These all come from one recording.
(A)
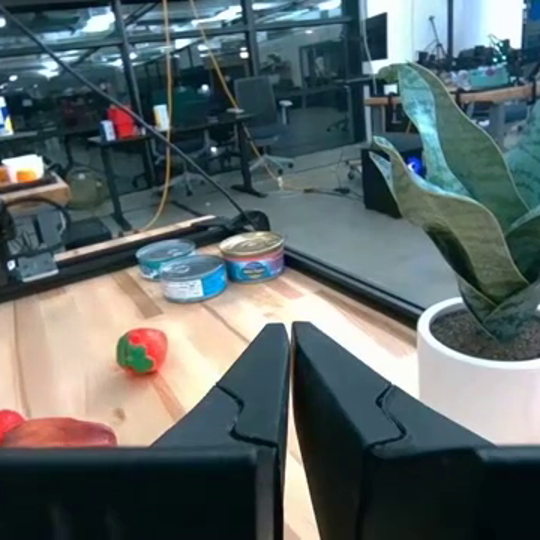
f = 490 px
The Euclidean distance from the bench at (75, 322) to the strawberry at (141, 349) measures 19 centimeters.
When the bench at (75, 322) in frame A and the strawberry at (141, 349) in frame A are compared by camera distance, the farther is the bench.
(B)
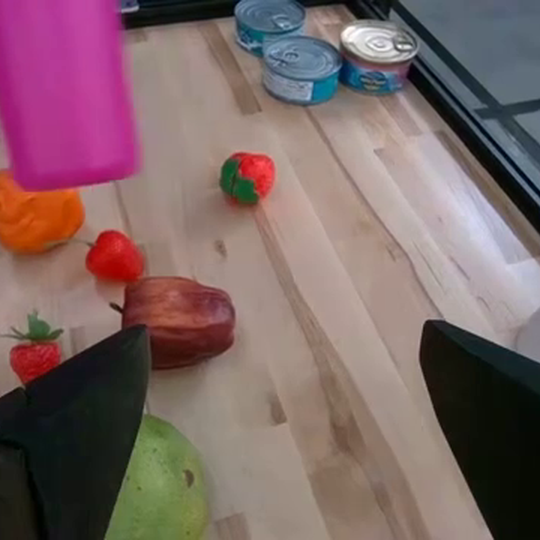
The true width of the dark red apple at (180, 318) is 7 centimeters.
